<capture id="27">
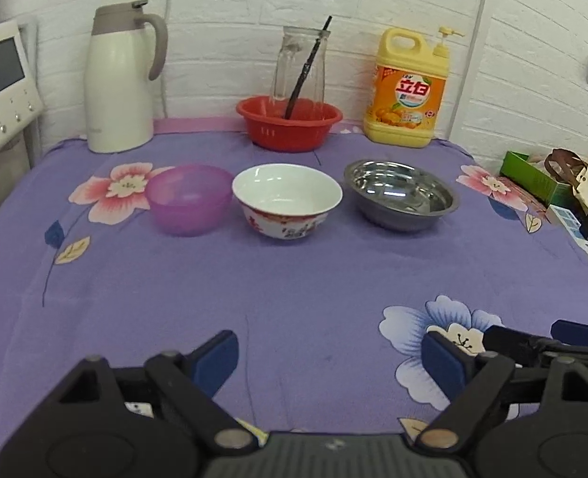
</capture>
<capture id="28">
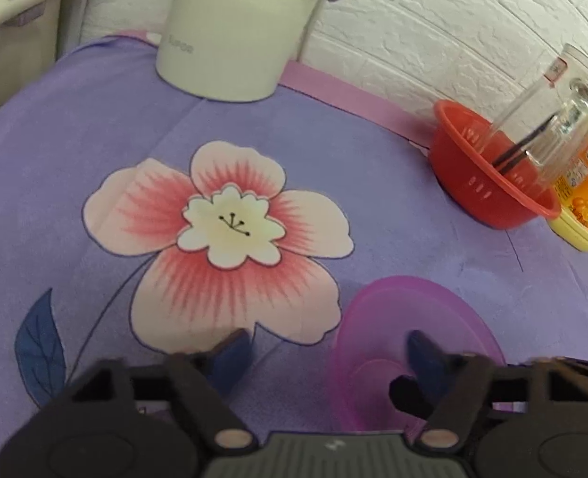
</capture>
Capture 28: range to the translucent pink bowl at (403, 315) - 16.7 centimetres
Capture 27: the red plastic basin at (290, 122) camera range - 51.4 centimetres
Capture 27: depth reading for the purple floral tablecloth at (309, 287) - 31.7 centimetres
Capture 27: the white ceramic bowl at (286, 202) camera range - 40.4 centimetres
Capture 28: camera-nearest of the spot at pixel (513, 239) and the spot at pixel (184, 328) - the spot at pixel (184, 328)
